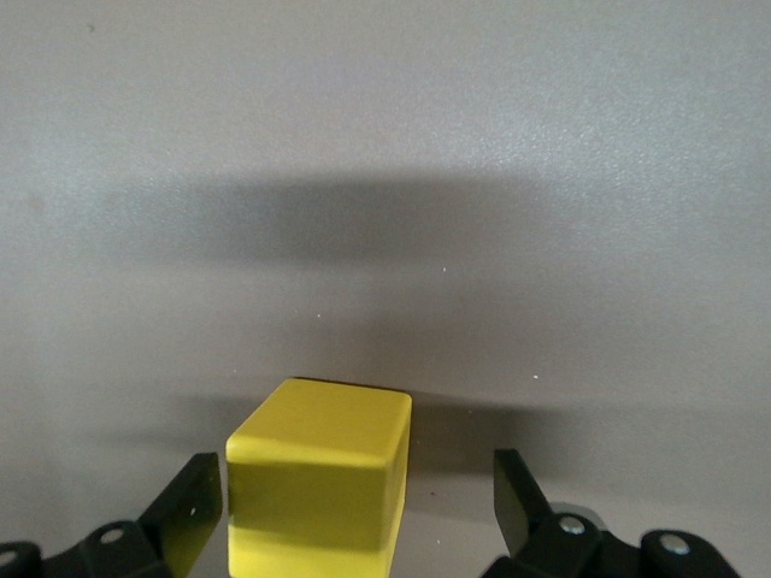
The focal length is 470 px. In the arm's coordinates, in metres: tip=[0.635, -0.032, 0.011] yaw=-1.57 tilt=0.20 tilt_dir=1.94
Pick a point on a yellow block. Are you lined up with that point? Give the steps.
Yellow block: pixel (317, 460)
Spot straight below the gripper: (357, 460)
Offset right in the image ≈ -0.005 m
Offset up in the image ≈ 0.015 m
Image right, in the arm's axes = (cos(yaw), sin(yaw)) = (cos(-1.57), sin(-1.57)) = (0.001, -1.000)
Image up, in the arm's axes = (-sin(yaw), cos(yaw)) = (1.000, 0.001)
Move = offset right × image right + offset up × image up = -0.005 × (0.001, -1.000) + 0.015 × (1.000, 0.001) = (0.015, 0.005) m
Target = tip + move = (0.635, -0.032) + (0.015, 0.005) = (0.650, -0.027) m
Distance to move = √(0.015² + 0.005²) = 0.016 m
Lined up (within 0.02 m)? 0.016 < 0.02, so yes
